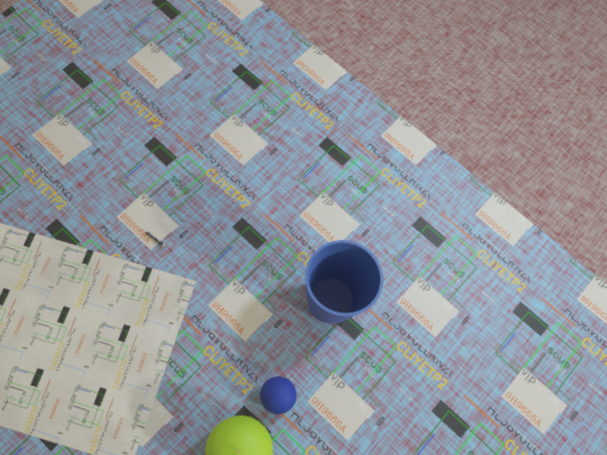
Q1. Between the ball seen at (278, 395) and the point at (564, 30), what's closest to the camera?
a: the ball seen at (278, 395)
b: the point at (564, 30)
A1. a

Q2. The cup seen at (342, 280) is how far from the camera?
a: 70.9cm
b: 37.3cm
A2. a

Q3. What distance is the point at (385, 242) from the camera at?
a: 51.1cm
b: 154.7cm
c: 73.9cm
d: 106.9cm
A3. c

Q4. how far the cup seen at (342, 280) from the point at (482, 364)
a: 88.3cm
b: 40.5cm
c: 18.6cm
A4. c

